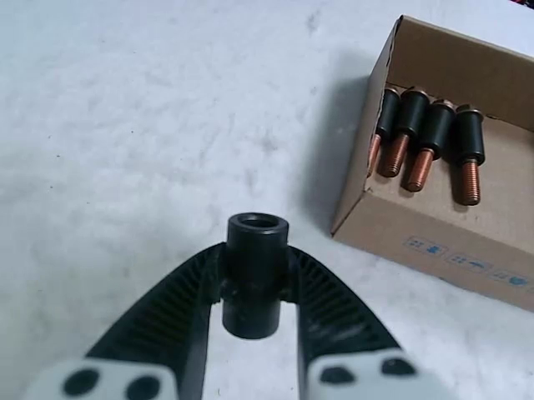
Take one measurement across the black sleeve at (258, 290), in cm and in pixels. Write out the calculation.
Actual size ≈ 4.4 cm
Endpoints: (258, 212), (258, 338)
Apparent size = 338 - 212 = 126 px
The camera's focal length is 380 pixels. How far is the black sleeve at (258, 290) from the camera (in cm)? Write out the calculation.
Distance = focal length · actual size / apparent size = 380 · 4.4 / 126 = 13.3 cm
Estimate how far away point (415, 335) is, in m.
0.192
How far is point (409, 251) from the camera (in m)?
0.196
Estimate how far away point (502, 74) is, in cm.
25.1
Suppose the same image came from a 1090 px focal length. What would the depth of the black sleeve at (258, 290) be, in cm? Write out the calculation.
Distance = focal length · actual size / apparent size = 1090 · 4.4 / 126 = 38.1 cm
